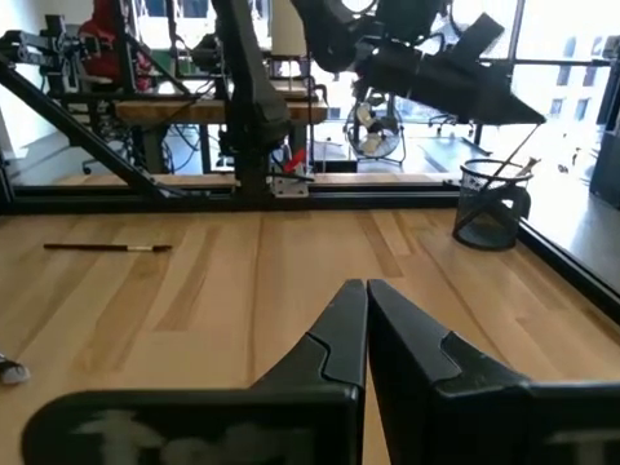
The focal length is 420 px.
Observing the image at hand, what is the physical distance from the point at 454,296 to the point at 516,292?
70 mm

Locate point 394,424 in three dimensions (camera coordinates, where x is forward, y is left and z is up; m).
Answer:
(0.078, -0.016, -0.036)

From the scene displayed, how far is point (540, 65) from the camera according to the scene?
414.8cm

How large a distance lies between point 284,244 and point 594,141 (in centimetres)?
437.0

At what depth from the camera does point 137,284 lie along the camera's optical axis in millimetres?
450

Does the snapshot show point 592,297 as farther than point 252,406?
Yes

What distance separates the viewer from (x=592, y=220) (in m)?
2.705

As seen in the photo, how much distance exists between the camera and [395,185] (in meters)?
0.699

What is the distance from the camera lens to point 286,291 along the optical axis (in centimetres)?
44.0

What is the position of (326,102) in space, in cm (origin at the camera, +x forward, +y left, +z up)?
(164.2, -6.5, 50.8)

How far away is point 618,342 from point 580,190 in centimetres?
344.4

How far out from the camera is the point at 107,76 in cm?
187.4

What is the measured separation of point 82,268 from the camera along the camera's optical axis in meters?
0.480

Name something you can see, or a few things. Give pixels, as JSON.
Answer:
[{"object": "black mesh cup", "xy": [488, 212]}]

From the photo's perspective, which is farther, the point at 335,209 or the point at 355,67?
the point at 335,209

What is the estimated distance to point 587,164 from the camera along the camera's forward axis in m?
3.516

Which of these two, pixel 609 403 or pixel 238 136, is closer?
pixel 609 403

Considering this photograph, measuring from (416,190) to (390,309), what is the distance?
0.637m
